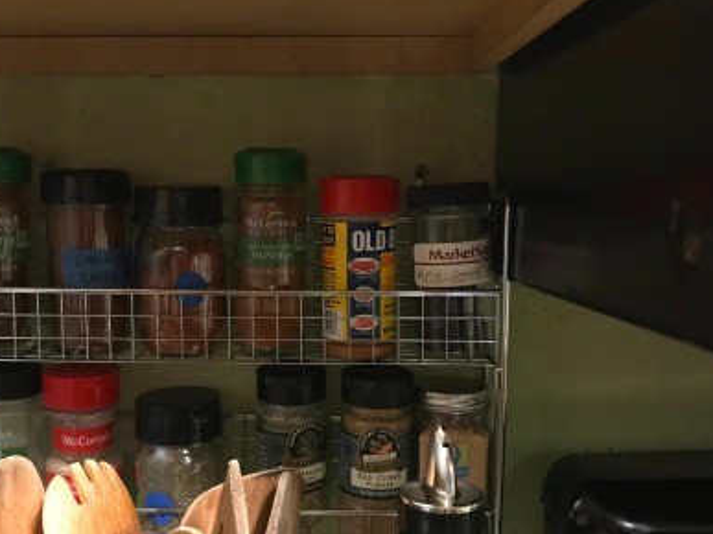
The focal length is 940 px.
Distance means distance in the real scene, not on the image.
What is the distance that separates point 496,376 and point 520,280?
96 millimetres

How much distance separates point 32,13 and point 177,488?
41 centimetres

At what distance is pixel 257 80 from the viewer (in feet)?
2.85

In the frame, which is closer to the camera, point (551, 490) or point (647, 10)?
point (647, 10)

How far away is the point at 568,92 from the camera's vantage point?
642 mm

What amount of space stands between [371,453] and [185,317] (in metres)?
0.20

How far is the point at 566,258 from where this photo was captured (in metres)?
0.63

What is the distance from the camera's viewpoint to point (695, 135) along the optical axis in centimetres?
43

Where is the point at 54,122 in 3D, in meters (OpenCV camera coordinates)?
(-0.28, -0.13, 0.86)

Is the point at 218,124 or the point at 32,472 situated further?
the point at 218,124

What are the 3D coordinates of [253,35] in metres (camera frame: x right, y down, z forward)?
(-0.09, -0.21, 0.84)

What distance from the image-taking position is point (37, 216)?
0.86 m

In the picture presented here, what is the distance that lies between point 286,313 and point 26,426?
10.2 inches

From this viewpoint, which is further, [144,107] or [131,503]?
[144,107]

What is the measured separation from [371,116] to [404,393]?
0.84ft

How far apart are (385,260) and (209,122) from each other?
0.74ft

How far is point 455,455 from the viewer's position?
2.56 ft

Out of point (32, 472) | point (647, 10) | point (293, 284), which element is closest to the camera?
point (647, 10)

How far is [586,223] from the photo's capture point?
0.59 m

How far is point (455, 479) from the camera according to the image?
0.70 meters

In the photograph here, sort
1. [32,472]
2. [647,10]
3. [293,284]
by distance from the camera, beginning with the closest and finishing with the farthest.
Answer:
[647,10]
[32,472]
[293,284]

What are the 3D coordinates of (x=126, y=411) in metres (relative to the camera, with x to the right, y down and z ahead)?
(-0.22, 0.14, 0.88)

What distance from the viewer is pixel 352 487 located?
2.64 feet
